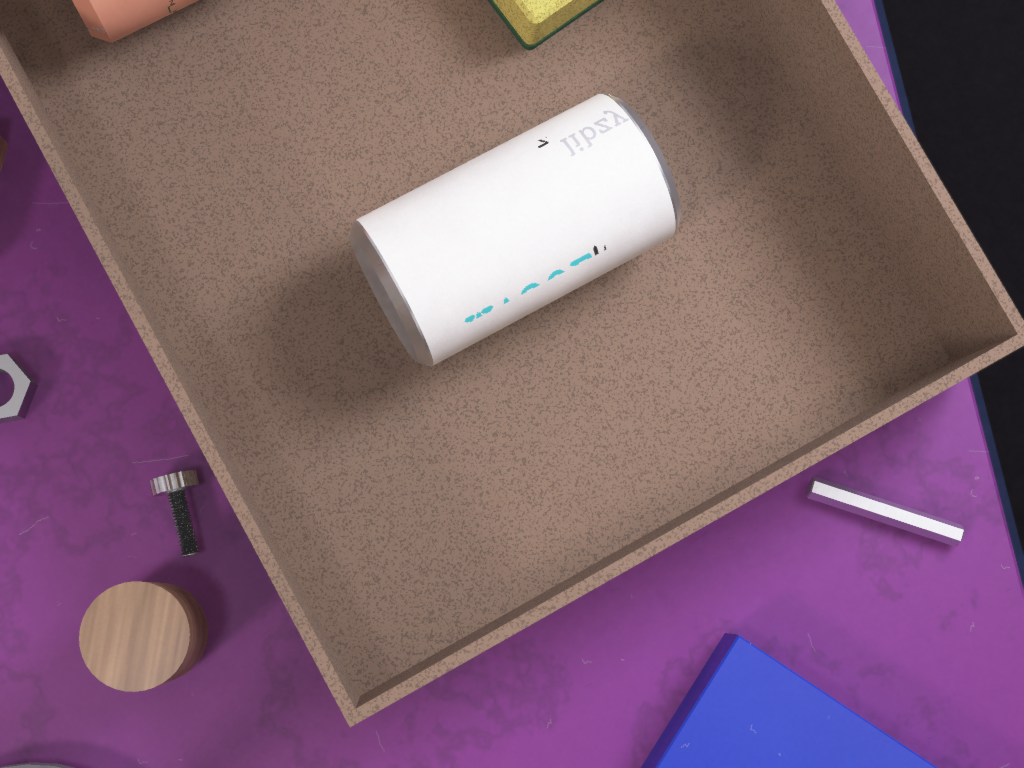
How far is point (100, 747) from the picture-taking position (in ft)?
2.042

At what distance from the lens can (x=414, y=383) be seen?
64.9cm

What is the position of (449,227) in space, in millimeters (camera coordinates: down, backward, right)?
(-60, -593, -24)

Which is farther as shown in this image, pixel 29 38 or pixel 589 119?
pixel 29 38

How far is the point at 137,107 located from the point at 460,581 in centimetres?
24.4

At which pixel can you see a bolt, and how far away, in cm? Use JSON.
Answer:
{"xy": [179, 505], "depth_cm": 62.6}

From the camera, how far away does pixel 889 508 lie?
652 mm

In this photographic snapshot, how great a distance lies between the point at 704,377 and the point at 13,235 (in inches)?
11.75

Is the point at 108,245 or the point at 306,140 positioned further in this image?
the point at 306,140

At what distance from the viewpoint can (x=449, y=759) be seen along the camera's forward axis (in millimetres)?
632

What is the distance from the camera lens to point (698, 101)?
67.6cm

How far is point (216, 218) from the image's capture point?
0.652 metres

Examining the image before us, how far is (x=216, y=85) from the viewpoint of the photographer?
660mm

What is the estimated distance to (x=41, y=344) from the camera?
64.3cm

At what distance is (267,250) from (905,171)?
0.870 ft

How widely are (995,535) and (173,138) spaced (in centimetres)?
39.1

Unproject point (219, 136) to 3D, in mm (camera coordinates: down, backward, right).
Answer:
(-106, -657, -125)
